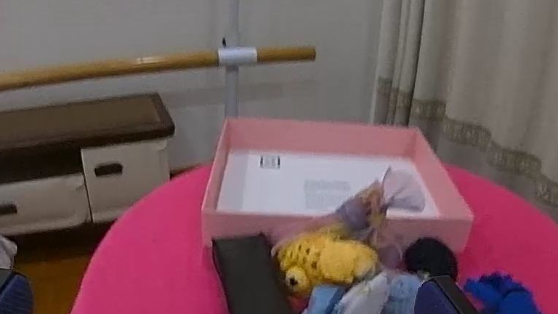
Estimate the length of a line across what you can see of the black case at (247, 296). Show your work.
Actual size ≈ 5.4 cm
Edges: (227, 301), (284, 288)
Size in the image = √((284 − 227)² + (301 − 288)²) = 58 px
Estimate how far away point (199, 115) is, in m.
2.085
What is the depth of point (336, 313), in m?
0.324
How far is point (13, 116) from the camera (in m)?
1.600
